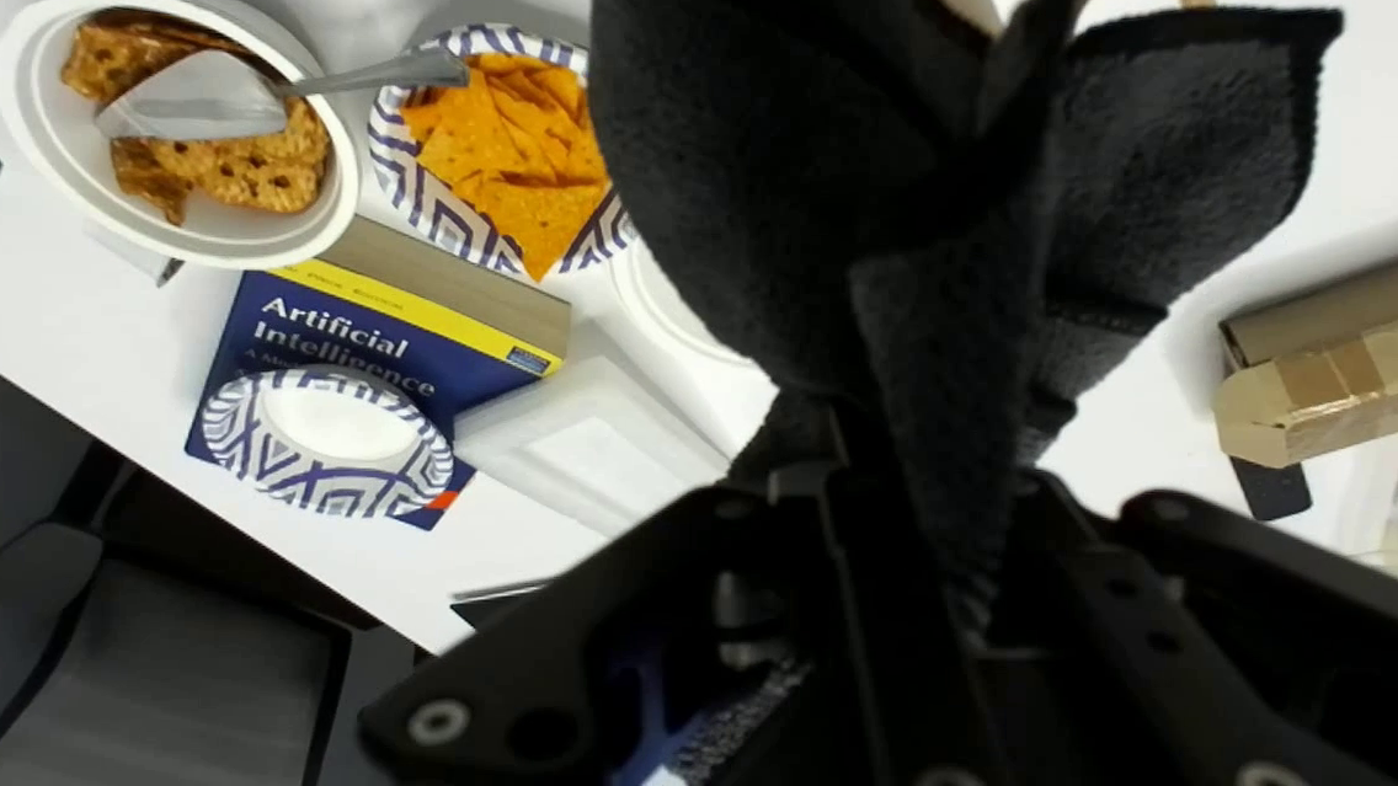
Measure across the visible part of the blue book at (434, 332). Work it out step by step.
Physical size ≈ 19.3 cm
Edge pixels: (234, 302), (565, 353)
Size in pixels = √((565 − 234)² + (353 − 302)²) = 335 px
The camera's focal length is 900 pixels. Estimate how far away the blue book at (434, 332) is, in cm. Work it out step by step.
Distance from the camera = focal length × physical size / size in pixels = 900 × 19.3 / 335 = 51.9 cm
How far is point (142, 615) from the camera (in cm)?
138.0
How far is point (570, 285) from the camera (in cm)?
57.4
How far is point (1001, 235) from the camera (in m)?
0.10
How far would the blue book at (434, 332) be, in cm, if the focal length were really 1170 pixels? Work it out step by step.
Distance from the camera = focal length × physical size / size in pixels = 1170 × 19.3 / 335 = 67.4 cm
